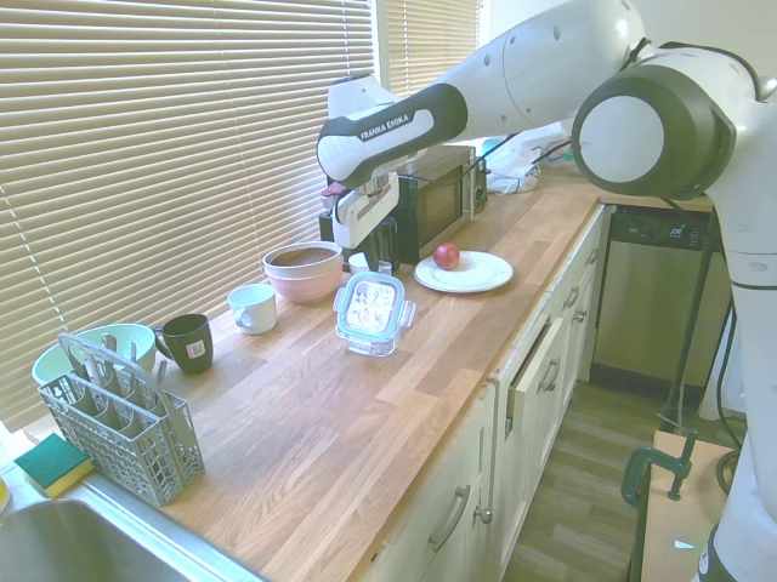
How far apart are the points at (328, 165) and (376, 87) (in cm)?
15.5
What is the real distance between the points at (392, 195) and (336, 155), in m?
0.275
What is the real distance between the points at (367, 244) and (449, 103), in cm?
40.3
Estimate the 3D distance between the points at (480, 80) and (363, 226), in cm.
36.3
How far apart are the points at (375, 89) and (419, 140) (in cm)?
20.4
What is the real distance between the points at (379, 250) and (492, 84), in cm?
45.2
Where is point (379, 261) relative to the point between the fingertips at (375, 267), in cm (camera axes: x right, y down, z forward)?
0.7, -1.1, -1.6
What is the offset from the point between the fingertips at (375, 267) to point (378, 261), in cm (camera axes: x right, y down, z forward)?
0.5, -1.1, -2.1
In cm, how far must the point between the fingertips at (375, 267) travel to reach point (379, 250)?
4.0
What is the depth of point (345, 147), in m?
0.636
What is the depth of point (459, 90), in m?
0.522
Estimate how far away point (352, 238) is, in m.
0.800
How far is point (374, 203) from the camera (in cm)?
85.6
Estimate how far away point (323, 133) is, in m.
0.658
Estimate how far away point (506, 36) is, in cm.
49.6
